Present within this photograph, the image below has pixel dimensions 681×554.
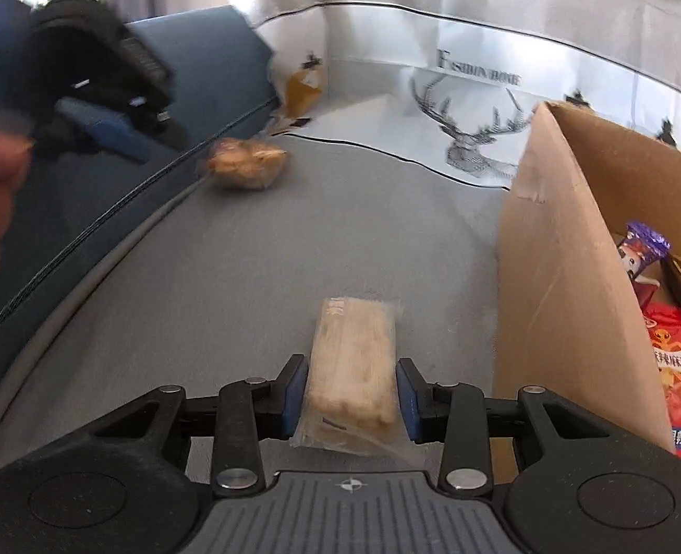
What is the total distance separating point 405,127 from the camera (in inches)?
19.46

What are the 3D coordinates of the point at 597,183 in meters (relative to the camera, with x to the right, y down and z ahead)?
(0.232, -0.084, 0.289)

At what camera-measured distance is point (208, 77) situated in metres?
0.349

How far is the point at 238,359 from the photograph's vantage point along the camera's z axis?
224 millimetres

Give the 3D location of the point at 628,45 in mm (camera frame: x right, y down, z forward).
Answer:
(429, -349, 386)

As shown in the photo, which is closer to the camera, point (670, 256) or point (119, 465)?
point (119, 465)

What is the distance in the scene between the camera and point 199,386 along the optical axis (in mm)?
207

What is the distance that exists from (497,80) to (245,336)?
1.629ft

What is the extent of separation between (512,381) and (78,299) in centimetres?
29.5

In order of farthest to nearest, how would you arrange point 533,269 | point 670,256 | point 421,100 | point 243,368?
point 421,100, point 670,256, point 243,368, point 533,269

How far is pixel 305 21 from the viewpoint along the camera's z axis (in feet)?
1.442

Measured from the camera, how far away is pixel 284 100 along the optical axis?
51.6 cm

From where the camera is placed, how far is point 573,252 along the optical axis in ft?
0.467

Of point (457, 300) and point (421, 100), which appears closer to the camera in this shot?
point (457, 300)

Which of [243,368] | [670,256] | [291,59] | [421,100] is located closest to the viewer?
[243,368]

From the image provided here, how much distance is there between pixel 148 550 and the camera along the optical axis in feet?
0.126

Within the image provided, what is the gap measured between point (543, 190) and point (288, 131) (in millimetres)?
347

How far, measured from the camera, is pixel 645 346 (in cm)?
8.2

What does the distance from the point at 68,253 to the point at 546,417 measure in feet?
0.973

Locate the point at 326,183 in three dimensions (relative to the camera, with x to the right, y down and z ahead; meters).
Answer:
(-0.014, -0.091, 0.374)

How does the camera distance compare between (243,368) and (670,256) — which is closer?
(243,368)

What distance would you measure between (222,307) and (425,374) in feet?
0.452

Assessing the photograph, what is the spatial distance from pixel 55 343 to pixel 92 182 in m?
0.120
